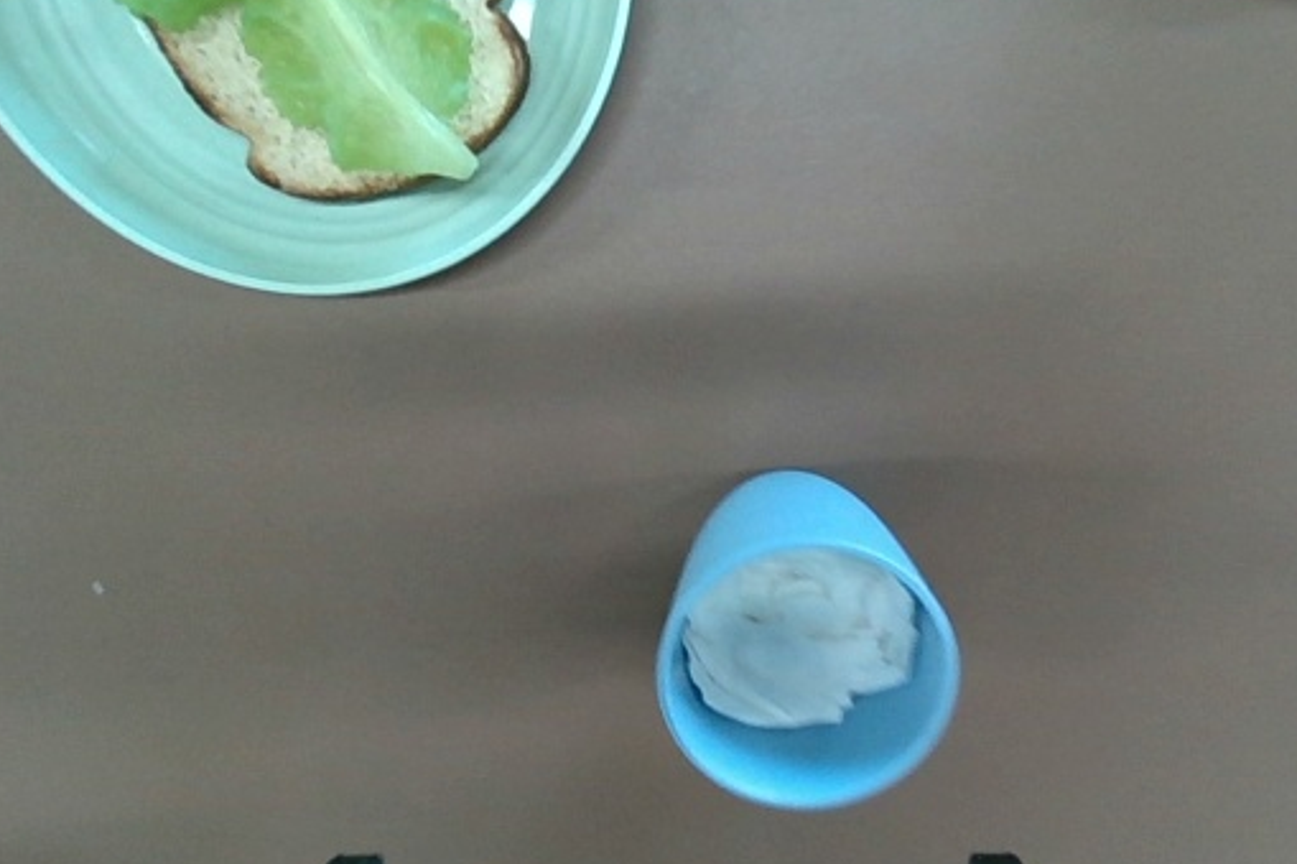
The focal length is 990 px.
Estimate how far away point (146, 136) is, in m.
0.302
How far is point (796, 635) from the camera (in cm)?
29.9
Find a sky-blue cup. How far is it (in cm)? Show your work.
Position in the image: (781, 511)
Edges: (686, 751), (905, 557)
Size in the image = √((905 - 686)² + (751 - 557)²) = 293 px
Real size ≈ 8.1 cm
Distance from the camera = focal length × real size / size in the image = 990 × 8.1 / 293 = 27.4 cm
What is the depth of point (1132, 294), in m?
0.332
